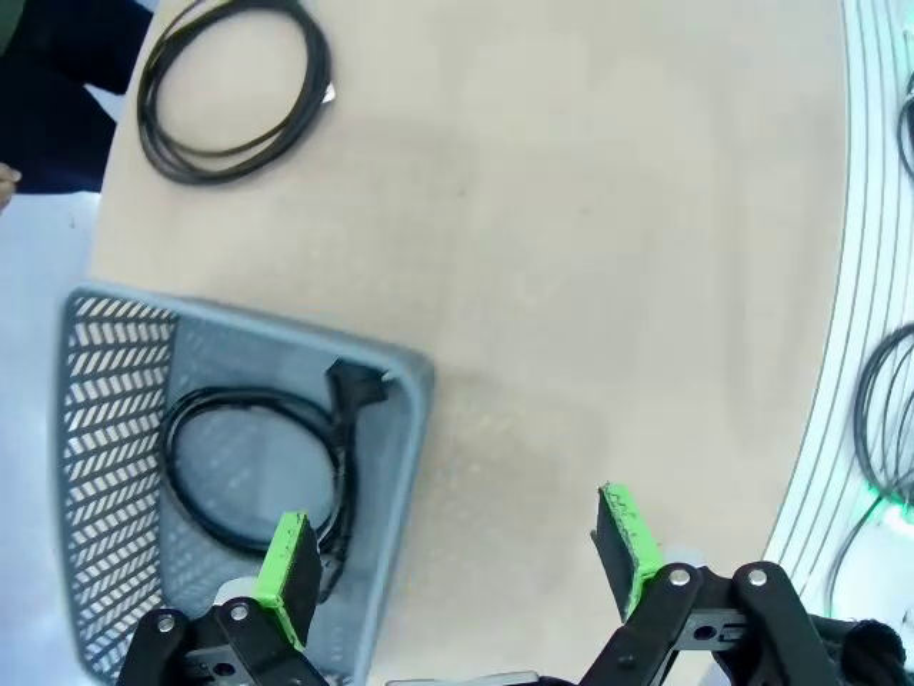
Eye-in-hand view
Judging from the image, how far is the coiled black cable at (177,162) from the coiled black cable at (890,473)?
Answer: roughly 0.808 m
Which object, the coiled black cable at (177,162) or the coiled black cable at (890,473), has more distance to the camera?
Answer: the coiled black cable at (890,473)
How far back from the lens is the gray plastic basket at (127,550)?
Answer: roughly 0.329 m
